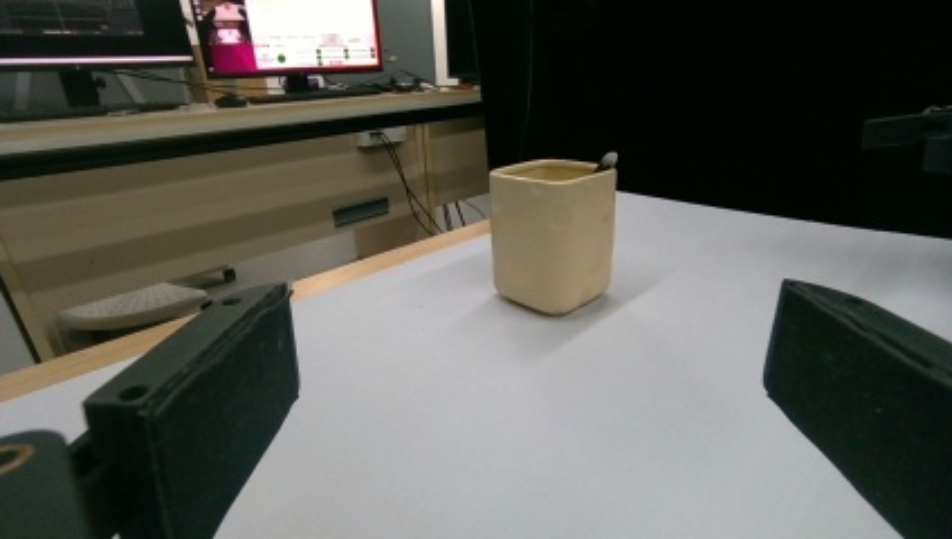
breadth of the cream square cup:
9.5 cm.
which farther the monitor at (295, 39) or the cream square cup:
The monitor.
